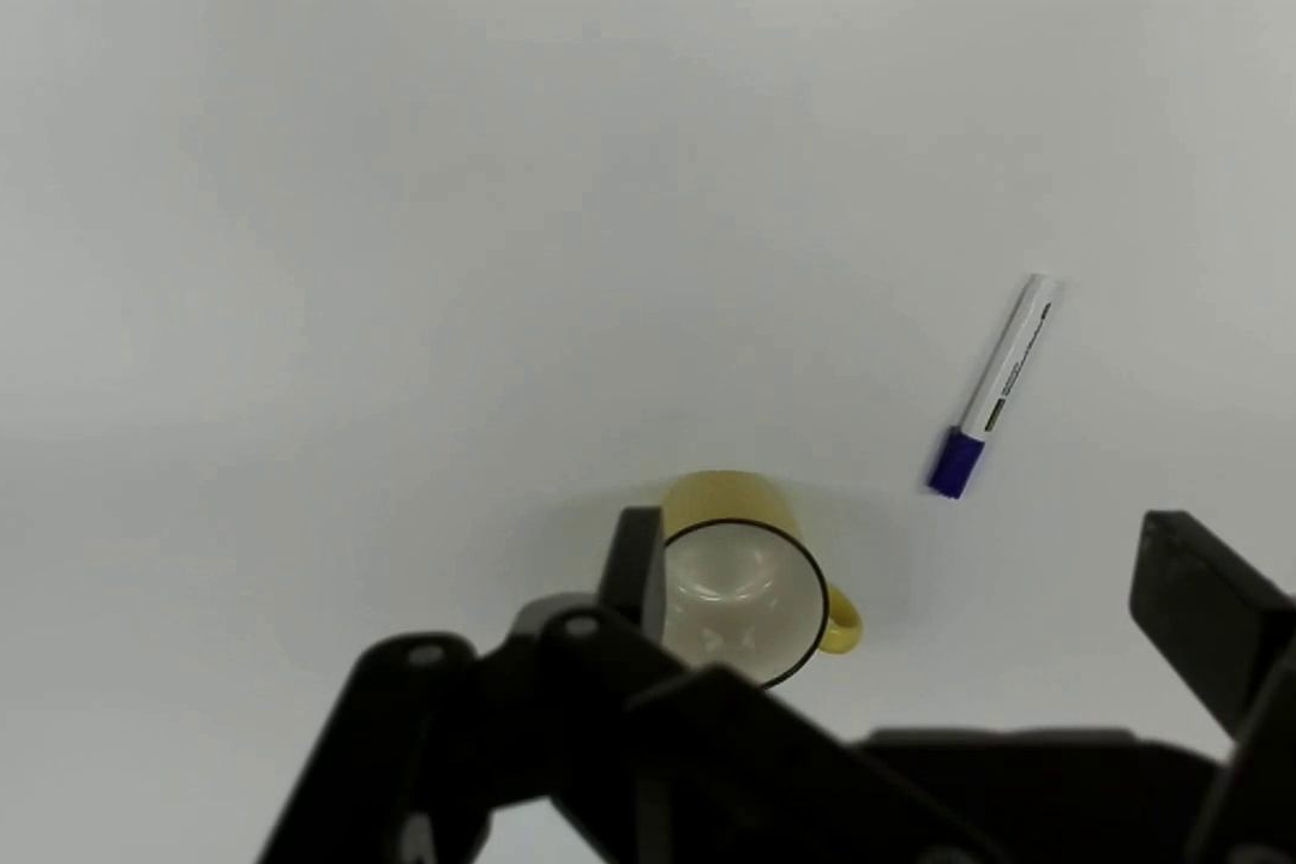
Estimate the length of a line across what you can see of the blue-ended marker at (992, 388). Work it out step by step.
True span ≈ 13.1 cm
Edges: (940, 493), (1049, 277)
Span in the image = √((1049 - 940)² + (493 - 277)²) = 242 px
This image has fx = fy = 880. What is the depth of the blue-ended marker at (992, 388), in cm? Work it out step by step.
Distance = focal length · true span / span in the image = 880 · 13.1 / 242 = 47.6 cm
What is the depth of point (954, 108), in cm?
44.3
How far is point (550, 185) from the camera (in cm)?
44.0
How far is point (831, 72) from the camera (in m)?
0.433
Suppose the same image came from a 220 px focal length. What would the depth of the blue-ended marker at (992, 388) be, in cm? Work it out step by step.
Distance = focal length · true span / span in the image = 220 · 13.1 / 242 = 11.9 cm
